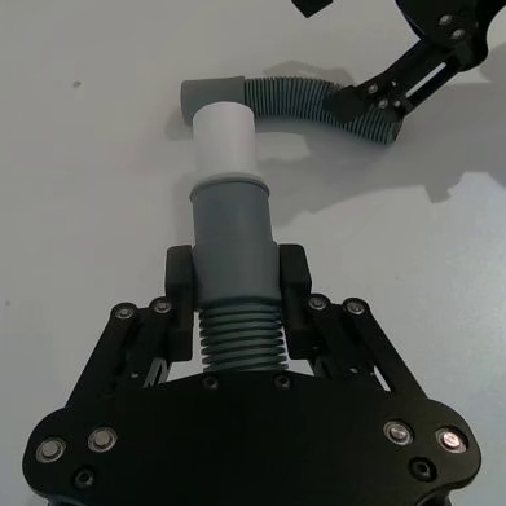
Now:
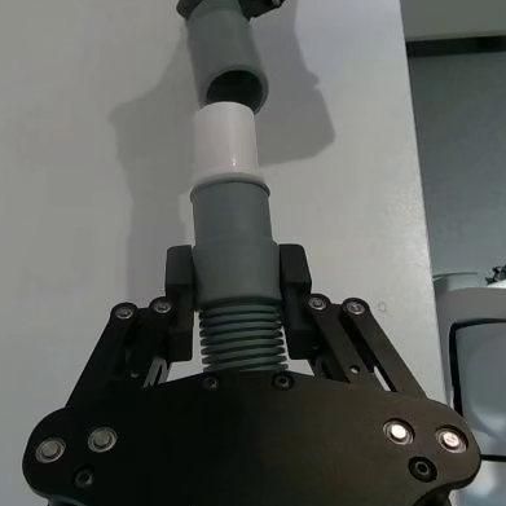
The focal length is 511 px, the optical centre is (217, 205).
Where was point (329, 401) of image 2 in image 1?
on the gripper
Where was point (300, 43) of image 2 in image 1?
hidden
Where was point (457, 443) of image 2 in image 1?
on the gripper
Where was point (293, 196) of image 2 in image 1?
[431, 225]
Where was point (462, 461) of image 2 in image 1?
on the gripper
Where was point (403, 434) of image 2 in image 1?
on the gripper
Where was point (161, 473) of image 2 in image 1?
on the gripper
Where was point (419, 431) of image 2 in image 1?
on the gripper
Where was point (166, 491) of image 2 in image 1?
on the gripper
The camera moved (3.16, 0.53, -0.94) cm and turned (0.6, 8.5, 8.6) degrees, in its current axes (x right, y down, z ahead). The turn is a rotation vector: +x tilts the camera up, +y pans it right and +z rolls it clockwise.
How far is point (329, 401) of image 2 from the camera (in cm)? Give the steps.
Same point in image 1: it moves with the camera, so can't triangulate
Depth by eye ≈ 11.4 cm
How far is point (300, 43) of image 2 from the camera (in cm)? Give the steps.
Same point in image 1: hidden, so can't triangulate
Depth by eye ≈ 36.5 cm
